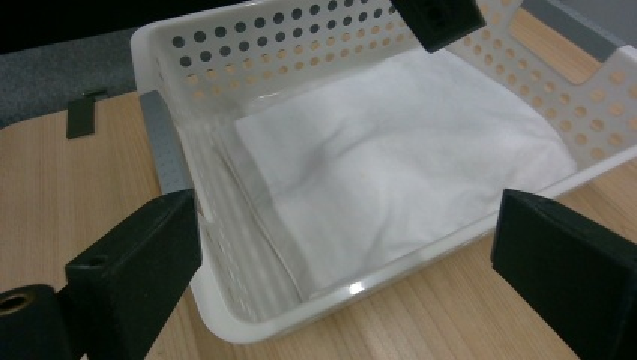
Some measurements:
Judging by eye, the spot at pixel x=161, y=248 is 7.3 cm from the camera.
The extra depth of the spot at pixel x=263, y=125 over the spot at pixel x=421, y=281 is 5.0 cm.
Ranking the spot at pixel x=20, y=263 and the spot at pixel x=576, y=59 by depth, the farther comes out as the spot at pixel x=576, y=59.
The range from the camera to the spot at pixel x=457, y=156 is 22.7 cm.
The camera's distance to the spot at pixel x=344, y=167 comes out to 22.5 cm.
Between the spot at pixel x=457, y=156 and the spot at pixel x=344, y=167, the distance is 7.9 cm.
